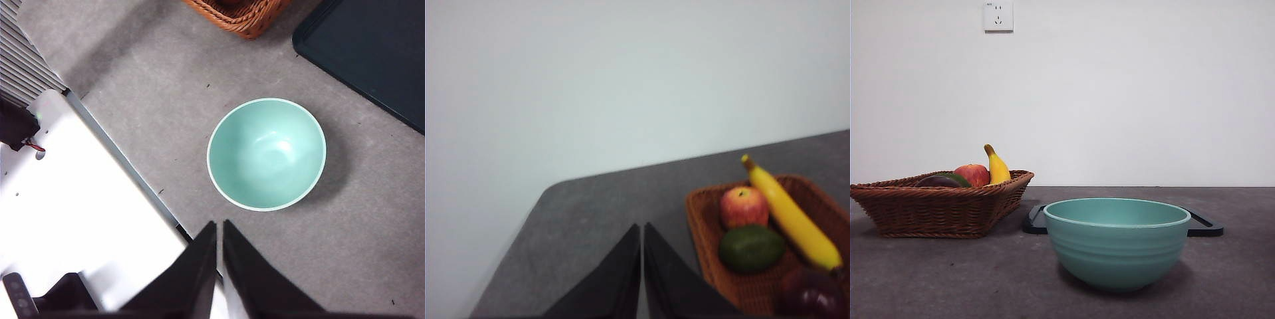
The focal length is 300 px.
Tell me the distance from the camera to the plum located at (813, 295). Maybe 281 millimetres.
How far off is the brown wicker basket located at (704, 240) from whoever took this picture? The camera is 385 millimetres from the brown wicker basket located at (704, 240).
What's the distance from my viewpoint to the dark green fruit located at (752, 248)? Close to 364 millimetres.
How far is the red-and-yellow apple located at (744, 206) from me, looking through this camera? That's 415 millimetres.
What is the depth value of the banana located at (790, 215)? 408 millimetres.
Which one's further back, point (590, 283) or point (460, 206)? Probably point (460, 206).
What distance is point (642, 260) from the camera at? About 461 millimetres.
